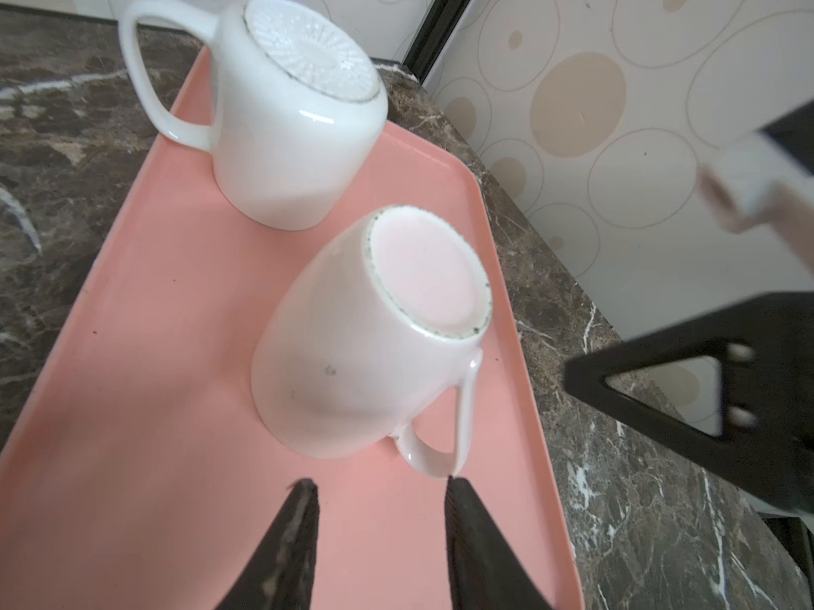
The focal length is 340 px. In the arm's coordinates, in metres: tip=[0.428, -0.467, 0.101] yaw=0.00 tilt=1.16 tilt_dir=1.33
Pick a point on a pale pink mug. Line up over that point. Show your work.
Pale pink mug: pixel (373, 338)
Where the gripper would land: (292, 529)
Offset right in the picture: about -0.009 m (measured parallel to the ground, though from here the point appears right of the landing spot)
Offset up in the picture: about 0.039 m
Picture right, in the arm's axes = (cos(yaw), sin(yaw)) = (cos(0.00), sin(0.00)) = (1.000, 0.000)
Picture up, in the arm's axes = (-sin(yaw), cos(yaw)) = (0.000, 1.000)
Move = offset right * picture right + offset up * picture up = -0.009 * (1.000, 0.000) + 0.039 * (0.000, 1.000) = (-0.009, 0.039) m
New position = tip + move = (0.428, -0.467) + (-0.009, 0.039) = (0.419, -0.428) m
Length of the move = sqrt((-0.009)^2 + 0.039^2) = 0.040 m
Lined up before the move (within 0.02 m)? 0.040 >= 0.02, so no
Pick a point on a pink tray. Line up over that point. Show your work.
Pink tray: pixel (135, 370)
Where the gripper would land: (292, 529)
Offset right in the picture: about -0.079 m
Offset up in the picture: about 0.053 m
Picture right, in the arm's axes = (cos(yaw), sin(yaw)) = (cos(0.00), sin(0.00)) = (1.000, 0.000)
Picture up, in the arm's axes = (-sin(yaw), cos(yaw)) = (0.000, 1.000)
Move = offset right * picture right + offset up * picture up = -0.079 * (1.000, 0.000) + 0.053 * (0.000, 1.000) = (-0.079, 0.053) m
New position = tip + move = (0.428, -0.467) + (-0.079, 0.053) = (0.349, -0.414) m
Length of the move = sqrt((-0.079)^2 + 0.053^2) = 0.095 m
Lined up before the move (within 0.02 m)? 0.095 >= 0.02, so no
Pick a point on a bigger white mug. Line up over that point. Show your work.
Bigger white mug: pixel (288, 116)
Where the gripper would land: (292, 529)
Offset right in the picture: about -0.049 m
Offset up in the picture: about 0.144 m
Picture right, in the arm's axes = (cos(yaw), sin(yaw)) = (cos(0.00), sin(0.00)) = (1.000, 0.000)
Picture up, in the arm's axes = (-sin(yaw), cos(yaw)) = (0.000, 1.000)
Move = offset right * picture right + offset up * picture up = -0.049 * (1.000, 0.000) + 0.144 * (0.000, 1.000) = (-0.049, 0.144) m
New position = tip + move = (0.428, -0.467) + (-0.049, 0.144) = (0.379, -0.323) m
Length of the move = sqrt((-0.049)^2 + 0.144^2) = 0.152 m
Lined up before the move (within 0.02 m)? 0.152 >= 0.02, so no
